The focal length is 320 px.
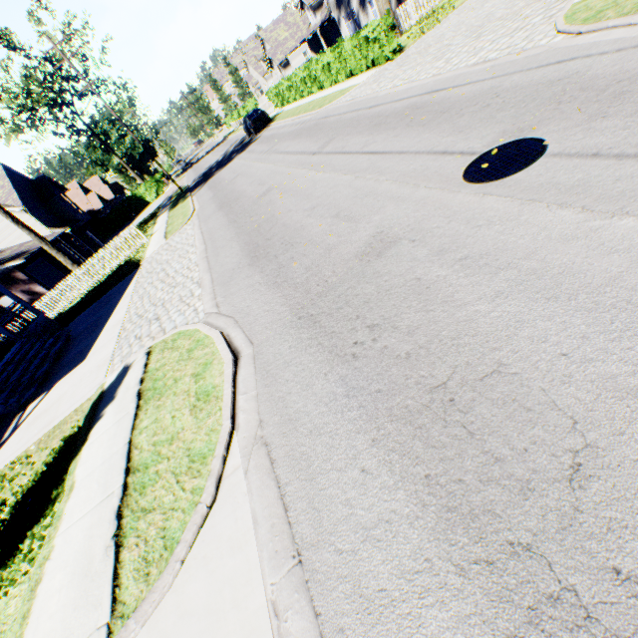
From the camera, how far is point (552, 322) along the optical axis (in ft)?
9.15

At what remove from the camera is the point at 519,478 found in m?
2.19

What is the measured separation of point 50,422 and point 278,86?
1256 inches

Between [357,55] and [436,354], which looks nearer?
[436,354]

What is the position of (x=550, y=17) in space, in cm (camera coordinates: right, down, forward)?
(565, -734, 777)

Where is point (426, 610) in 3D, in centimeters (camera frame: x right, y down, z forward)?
(67, 182, 200)

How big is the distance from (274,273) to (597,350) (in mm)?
5285

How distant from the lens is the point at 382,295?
428 centimetres

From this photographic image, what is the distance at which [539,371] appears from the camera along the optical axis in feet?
8.46

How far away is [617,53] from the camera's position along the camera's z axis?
5191 millimetres

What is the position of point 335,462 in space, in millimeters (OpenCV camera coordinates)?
(155, 1351, 3014)

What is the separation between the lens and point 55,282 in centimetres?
2675

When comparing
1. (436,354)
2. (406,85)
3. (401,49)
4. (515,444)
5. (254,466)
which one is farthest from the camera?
(401,49)

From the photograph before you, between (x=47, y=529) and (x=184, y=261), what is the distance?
828 centimetres

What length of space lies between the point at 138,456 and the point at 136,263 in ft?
49.4

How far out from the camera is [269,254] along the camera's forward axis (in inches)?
293

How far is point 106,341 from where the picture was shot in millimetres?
10133

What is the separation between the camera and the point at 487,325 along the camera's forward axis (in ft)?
10.2

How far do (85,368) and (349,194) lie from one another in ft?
29.5

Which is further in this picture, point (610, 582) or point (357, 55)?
point (357, 55)

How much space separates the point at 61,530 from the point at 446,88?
12276mm

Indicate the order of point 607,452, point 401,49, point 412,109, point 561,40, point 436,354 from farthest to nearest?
point 401,49
point 412,109
point 561,40
point 436,354
point 607,452

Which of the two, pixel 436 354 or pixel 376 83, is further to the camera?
pixel 376 83
